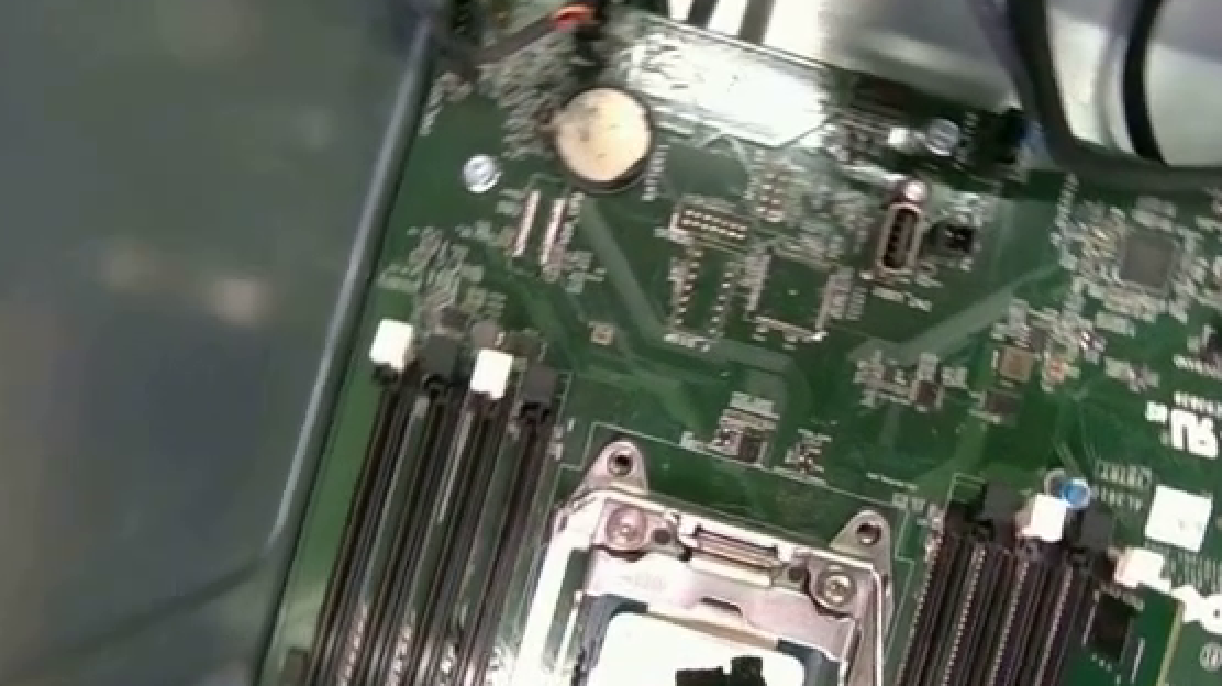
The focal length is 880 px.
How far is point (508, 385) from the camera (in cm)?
17.7
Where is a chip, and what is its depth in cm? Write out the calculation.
Location: (1148, 251)
Endpoints: (1141, 287), (1154, 231)
Span in pixels = sqrt((1154 - 1141)^2 + (287 - 231)^2) = 57 px
Real span ≈ 1.3 cm
Distance from the camera = focal length * real span / span in pixels = 880 * 1.3 / 57 = 20.1 cm
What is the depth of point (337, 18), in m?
0.146
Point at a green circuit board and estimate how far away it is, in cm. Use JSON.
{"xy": [717, 315], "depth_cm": 19.0}
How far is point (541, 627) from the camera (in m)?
0.187
